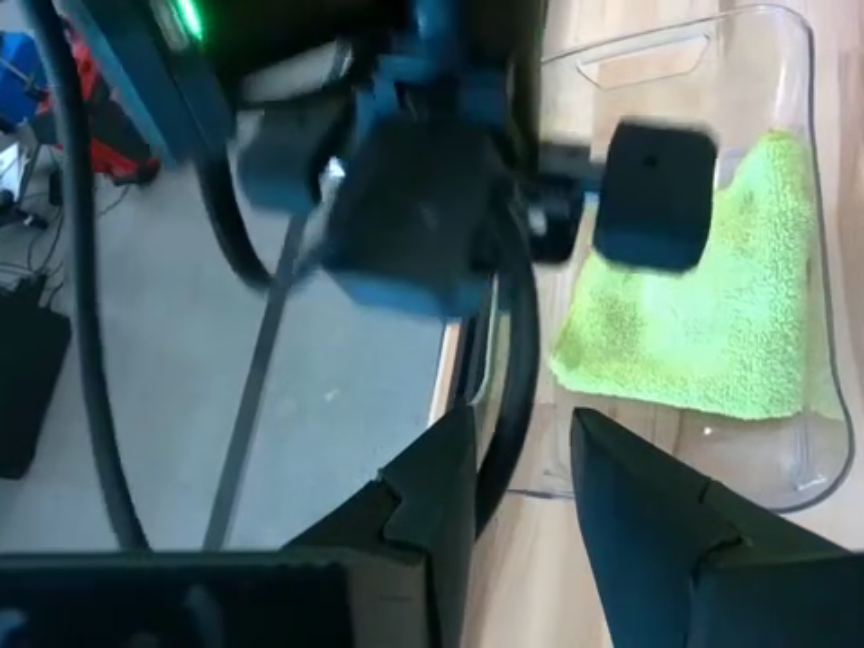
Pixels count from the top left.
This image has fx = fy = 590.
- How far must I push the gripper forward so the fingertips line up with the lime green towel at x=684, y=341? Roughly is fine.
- 22 cm
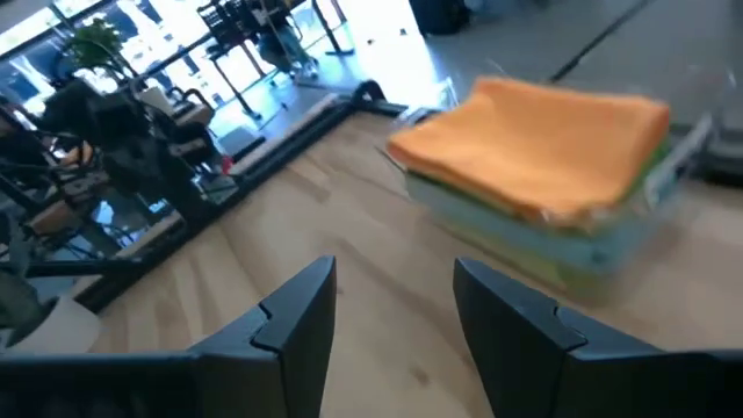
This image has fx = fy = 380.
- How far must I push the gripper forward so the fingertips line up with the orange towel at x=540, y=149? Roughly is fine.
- 23 cm
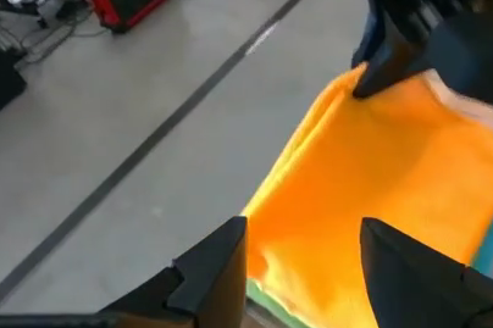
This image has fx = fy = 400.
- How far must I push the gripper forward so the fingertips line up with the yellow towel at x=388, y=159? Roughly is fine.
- 19 cm
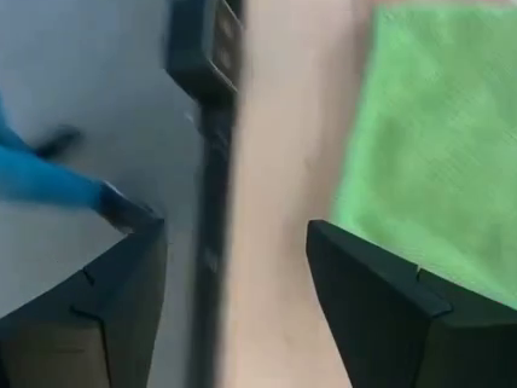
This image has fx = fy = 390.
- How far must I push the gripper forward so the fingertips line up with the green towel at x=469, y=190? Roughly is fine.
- 7 cm
